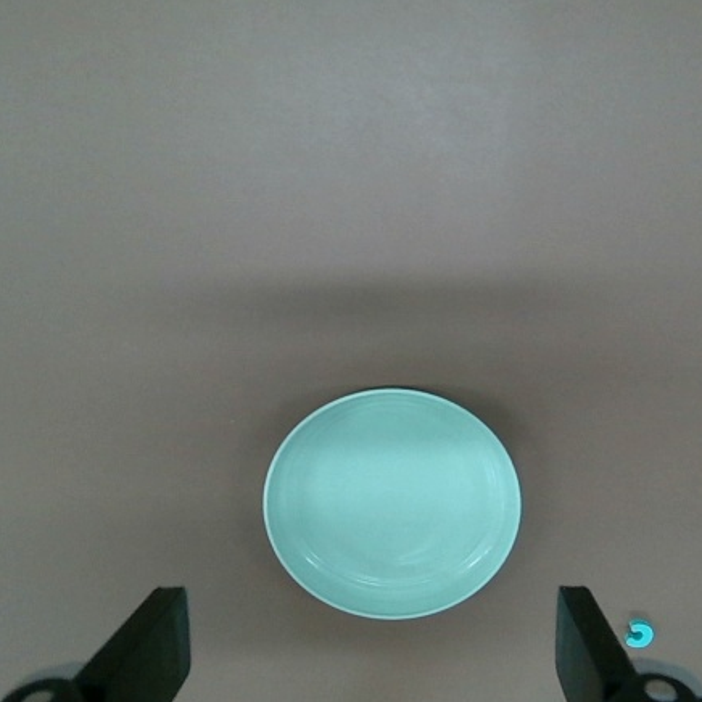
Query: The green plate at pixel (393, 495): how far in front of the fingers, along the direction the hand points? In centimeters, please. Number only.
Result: 33.2
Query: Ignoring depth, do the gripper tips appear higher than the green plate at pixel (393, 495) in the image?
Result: no
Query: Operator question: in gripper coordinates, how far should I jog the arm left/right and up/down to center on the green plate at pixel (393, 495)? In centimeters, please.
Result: 0.6 left, then 7.2 down
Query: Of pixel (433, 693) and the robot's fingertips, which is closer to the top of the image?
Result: the robot's fingertips
